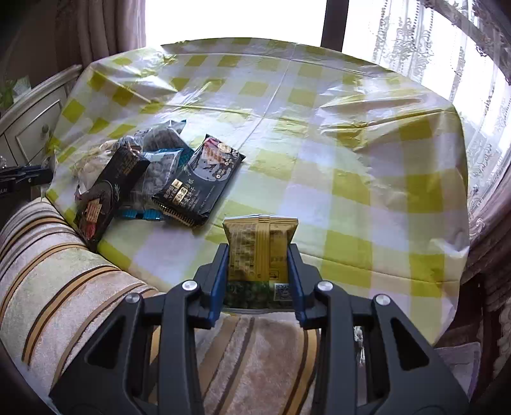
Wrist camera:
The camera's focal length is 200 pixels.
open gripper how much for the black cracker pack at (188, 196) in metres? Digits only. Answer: 0.053
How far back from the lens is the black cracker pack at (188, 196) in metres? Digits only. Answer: 0.192
